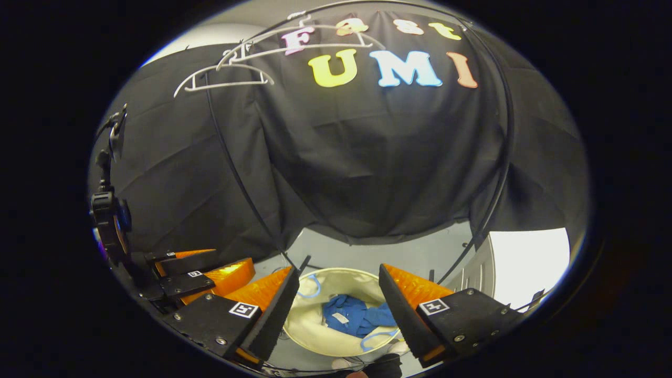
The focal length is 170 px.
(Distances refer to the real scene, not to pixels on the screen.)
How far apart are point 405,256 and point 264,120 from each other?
1.40m

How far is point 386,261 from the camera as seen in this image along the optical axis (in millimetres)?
1022

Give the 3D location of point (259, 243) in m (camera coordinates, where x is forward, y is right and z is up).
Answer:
(1.047, -0.547, -0.406)

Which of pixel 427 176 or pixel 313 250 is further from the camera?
pixel 313 250

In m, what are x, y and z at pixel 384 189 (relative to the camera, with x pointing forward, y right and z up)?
(0.958, 0.279, 0.023)

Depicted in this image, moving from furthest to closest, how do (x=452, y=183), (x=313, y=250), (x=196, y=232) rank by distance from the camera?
(x=313, y=250) → (x=452, y=183) → (x=196, y=232)

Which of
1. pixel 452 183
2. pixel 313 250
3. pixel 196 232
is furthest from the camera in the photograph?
pixel 313 250

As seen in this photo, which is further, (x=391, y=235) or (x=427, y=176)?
(x=391, y=235)

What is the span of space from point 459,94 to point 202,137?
143.6cm

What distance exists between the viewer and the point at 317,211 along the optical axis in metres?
1.15

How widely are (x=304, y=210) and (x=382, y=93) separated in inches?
39.50

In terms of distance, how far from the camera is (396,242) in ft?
3.69

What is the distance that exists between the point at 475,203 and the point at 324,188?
3.561 feet

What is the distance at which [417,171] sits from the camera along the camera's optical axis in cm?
87.6

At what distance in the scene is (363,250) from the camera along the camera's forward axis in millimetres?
1143

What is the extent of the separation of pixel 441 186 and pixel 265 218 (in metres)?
1.19

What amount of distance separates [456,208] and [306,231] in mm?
1228

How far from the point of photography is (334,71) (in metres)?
0.67

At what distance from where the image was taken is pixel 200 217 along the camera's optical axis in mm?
687

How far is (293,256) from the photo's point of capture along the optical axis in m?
1.24

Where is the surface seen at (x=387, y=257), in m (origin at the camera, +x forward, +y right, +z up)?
(1.045, 0.345, -0.503)

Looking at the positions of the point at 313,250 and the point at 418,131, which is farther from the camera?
the point at 313,250

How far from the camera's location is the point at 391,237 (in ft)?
3.81
